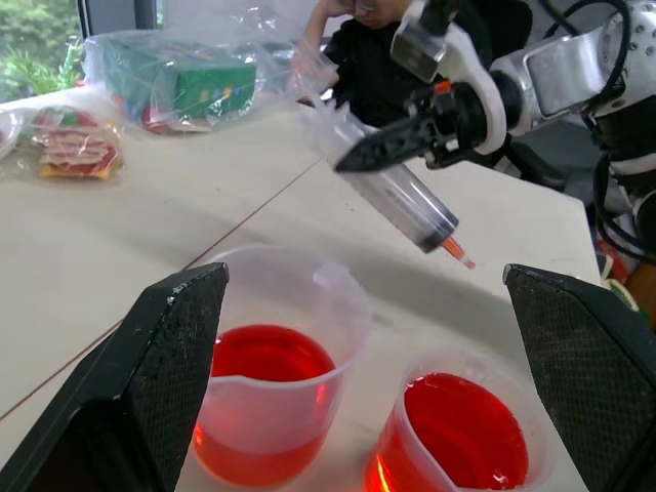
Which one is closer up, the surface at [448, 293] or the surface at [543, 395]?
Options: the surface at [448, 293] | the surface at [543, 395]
the surface at [543, 395]
